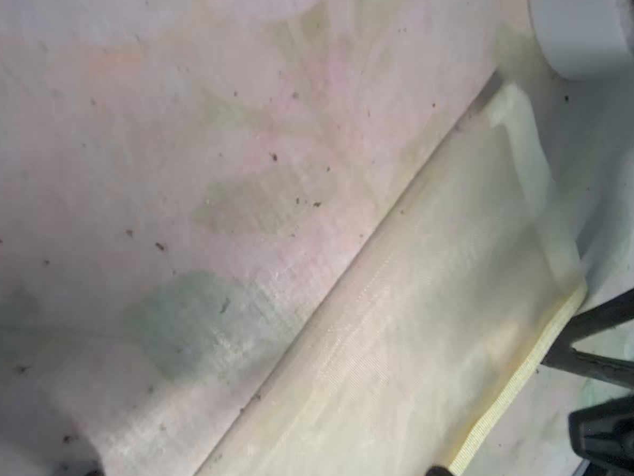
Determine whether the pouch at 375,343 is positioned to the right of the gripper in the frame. Yep.
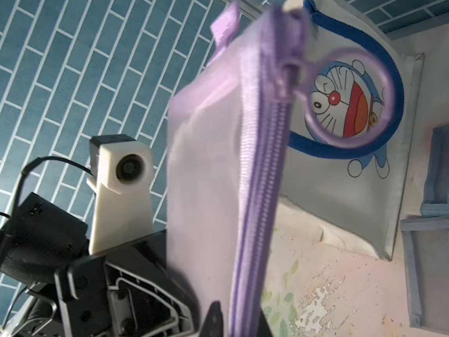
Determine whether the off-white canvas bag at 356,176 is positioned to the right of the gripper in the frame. Yep.
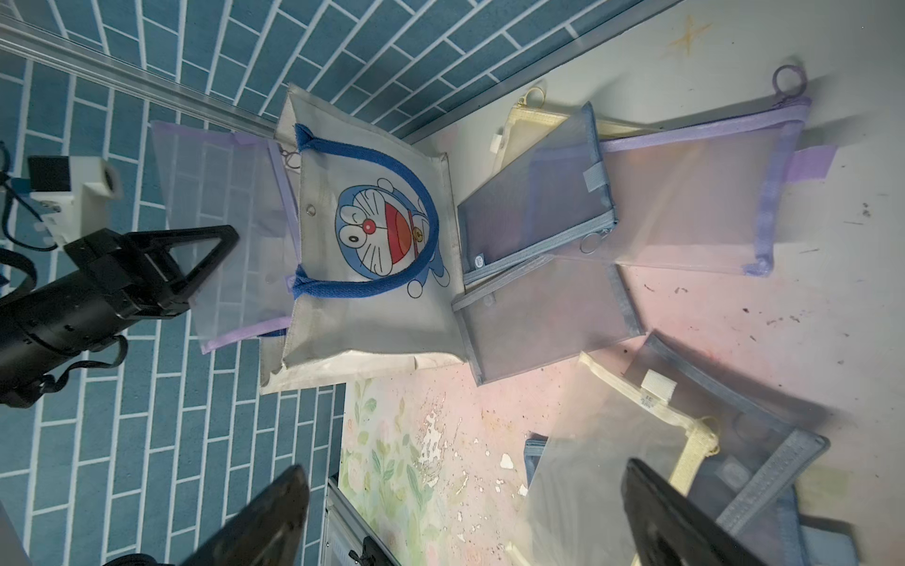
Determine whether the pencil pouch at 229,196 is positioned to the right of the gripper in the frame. Nope.
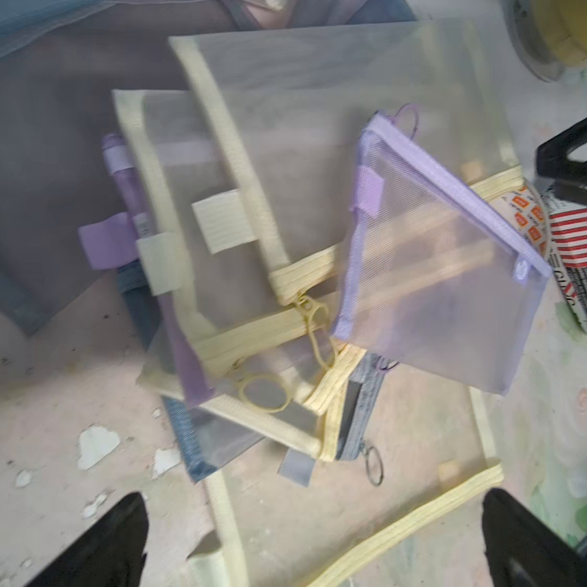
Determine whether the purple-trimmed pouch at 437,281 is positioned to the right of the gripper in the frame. Yep.
